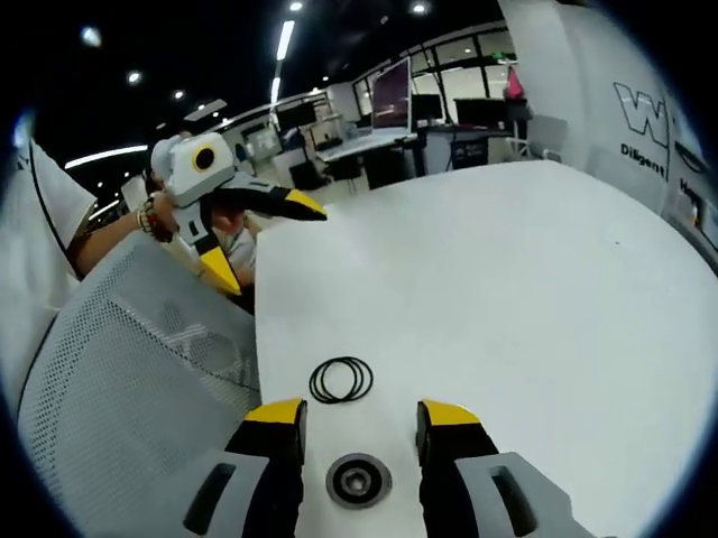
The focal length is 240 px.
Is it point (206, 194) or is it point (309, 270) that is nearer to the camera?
point (206, 194)

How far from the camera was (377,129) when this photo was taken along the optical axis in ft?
2.344

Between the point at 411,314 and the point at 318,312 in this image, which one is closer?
the point at 411,314

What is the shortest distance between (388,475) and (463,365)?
0.108m

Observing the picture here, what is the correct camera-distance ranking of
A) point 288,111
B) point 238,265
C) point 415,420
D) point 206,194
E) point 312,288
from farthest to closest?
1. point 288,111
2. point 238,265
3. point 312,288
4. point 206,194
5. point 415,420

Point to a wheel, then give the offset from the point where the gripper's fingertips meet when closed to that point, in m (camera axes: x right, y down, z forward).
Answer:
(358, 480), offset (-0.006, 0.060, -0.014)

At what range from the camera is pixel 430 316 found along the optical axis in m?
0.227

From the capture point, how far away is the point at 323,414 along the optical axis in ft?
0.563

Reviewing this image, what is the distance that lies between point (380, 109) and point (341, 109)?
501.5 cm

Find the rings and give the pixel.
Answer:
(341, 379)

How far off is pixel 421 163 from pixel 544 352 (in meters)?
0.718

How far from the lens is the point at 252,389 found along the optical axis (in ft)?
0.746

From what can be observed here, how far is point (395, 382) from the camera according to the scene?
0.182 metres

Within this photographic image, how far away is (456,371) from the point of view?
17.6 centimetres

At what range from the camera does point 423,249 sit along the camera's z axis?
318 mm

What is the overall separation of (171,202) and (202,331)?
0.485ft

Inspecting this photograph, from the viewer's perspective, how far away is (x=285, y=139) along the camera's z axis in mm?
3159

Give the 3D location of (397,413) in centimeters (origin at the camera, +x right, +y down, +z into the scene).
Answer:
(2.7, 9.7, 16.1)

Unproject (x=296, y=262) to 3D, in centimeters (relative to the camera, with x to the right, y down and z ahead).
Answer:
(-10.2, -3.6, 36.0)
